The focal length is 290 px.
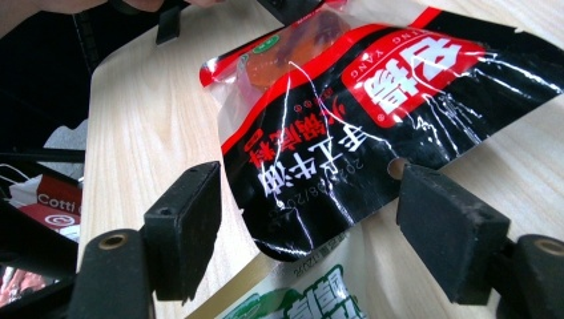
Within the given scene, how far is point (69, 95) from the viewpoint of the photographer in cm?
99.8

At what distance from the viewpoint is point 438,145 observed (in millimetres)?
90

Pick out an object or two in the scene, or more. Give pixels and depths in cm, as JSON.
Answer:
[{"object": "snack packet", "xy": [371, 113], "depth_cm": 10.5}, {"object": "green-printed pouch", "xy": [299, 299], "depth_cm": 9.4}]

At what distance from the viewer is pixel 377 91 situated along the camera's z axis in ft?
0.35

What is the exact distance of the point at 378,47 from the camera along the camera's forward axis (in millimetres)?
110

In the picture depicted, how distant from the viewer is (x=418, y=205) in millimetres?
80

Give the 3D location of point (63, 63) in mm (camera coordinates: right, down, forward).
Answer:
(-684, -302, 898)

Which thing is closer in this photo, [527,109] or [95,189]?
[527,109]

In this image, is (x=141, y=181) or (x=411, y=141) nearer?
(x=411, y=141)

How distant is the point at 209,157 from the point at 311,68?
0.08m

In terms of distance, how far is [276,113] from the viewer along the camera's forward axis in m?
0.12

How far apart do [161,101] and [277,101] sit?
126 millimetres

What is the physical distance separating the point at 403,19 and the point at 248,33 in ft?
0.35

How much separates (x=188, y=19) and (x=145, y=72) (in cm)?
6.2

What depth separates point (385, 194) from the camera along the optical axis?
8.7 centimetres

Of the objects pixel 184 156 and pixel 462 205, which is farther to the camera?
pixel 184 156

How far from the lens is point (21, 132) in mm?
1017

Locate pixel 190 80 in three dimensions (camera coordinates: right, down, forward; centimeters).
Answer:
(-6.6, -5.7, 20.8)
